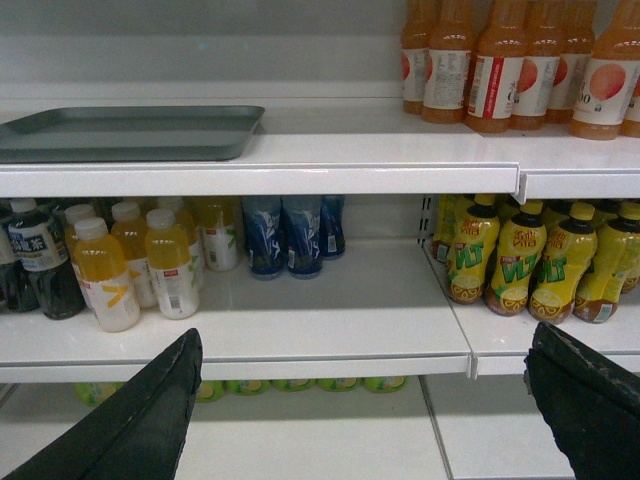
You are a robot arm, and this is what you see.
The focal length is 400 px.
* **distance from camera to the surface at 575,34:** 60 centimetres
* **distant one of the surface at 213,322, the surface at 369,206:** The surface at 369,206
* **the surface at 406,389 z distance from camera:** 89 centimetres
* **depth at the surface at 239,397:** 87 centimetres
* **z offset the surface at 479,433 from the surface at 214,366:** 19 centimetres
* **distance between the surface at 479,433 and the surface at 213,322:** 57 centimetres
* **the surface at 575,34 to the surface at 406,389 straight line:** 73 centimetres
